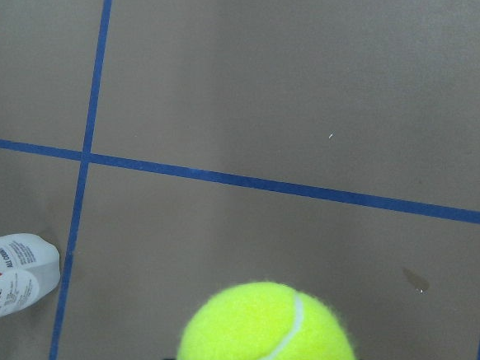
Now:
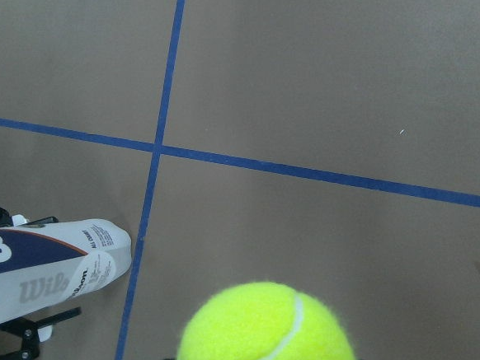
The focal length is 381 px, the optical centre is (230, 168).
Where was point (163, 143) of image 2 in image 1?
[92, 151]
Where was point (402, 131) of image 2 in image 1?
[331, 136]
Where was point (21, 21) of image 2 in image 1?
out of view
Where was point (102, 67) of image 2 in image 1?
[27, 71]
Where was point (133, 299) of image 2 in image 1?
[62, 317]
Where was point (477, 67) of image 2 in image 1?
[402, 71]
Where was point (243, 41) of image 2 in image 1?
[172, 44]
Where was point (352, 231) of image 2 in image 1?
[284, 240]
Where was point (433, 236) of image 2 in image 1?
[362, 243]
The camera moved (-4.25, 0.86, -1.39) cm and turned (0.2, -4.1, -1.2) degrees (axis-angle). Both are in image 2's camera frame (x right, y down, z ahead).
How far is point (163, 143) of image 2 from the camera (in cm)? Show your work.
Same point in image 1: (92, 151)
Lens distortion: small
Without the rotation = (92, 151) rotated by (-0.2, 4.1, 1.2) degrees = (122, 150)
Disparity in x = 122 - 163 = -41 px
Pixels from centre = 122 - 230 = -108 px
Depth = (focal length · move right - pixels from centre · move ahead) / disparity = (381 · (-4.25) - (-108) · (-1.39)) / (-41) = (-1619.25 - 150.12) / (-41) = -1769.37 / (-41) = 43.2 cm
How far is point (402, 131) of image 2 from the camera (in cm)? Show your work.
Same point in image 1: (331, 136)
Lens distortion: small
Without the rotation = (331, 136) rotated by (-0.2, 4.1, 1.2) degrees = (361, 139)
Disparity in x = 361 - 402 = -41 px
Pixels from centre = 361 - 230 = 131 px
Depth = (focal length · move right - pixels from centre · move ahead) / disparity = (381 · (-4.25) - 131 · (-1.39)) / (-41) = (-1619.25 - (-182.09)) / (-41) = -1437.16 / (-41) = 35.1 cm
